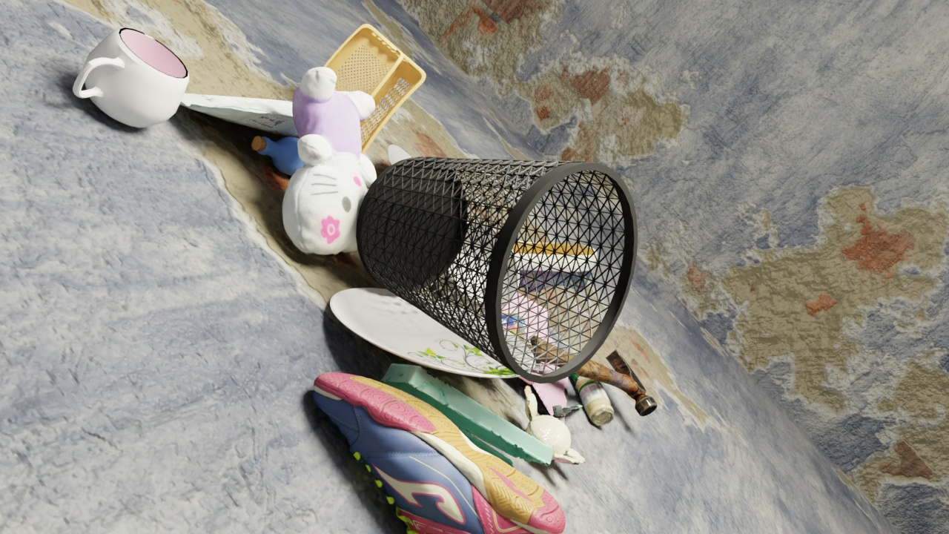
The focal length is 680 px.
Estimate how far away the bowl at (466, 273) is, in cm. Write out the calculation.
Edge pixels: (484, 247), (451, 303)
Real size ≈ 9.4 cm
Size in the image = √((484 - 451)² + (303 - 247)²) = 65 px
Depth = focal length × real size / size in the image = 680 × 9.4 / 65 = 98.3 cm
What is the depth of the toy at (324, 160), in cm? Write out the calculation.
Edge pixels: (333, 71), (314, 255)
Real size ≈ 21.2 cm
Size in the image = √((333 - 314)² + (255 - 71)²) = 185 px
Depth = focal length × real size / size in the image = 680 × 21.2 / 185 = 77.9 cm
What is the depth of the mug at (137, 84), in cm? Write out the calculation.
Edge pixels: (87, 55), (180, 104)
Real size ≈ 10.2 cm
Size in the image = √((180 - 87)² + (104 - 55)²) = 105 px
Depth = focal length × real size / size in the image = 680 × 10.2 / 105 = 66.1 cm
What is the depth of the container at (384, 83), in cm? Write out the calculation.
Edge pixels: (424, 73), (361, 149)
Real size ≈ 15.2 cm
Size in the image = √((424 - 361)² + (149 - 73)²) = 99 px
Depth = focal length × real size / size in the image = 680 × 15.2 / 99 = 104.4 cm
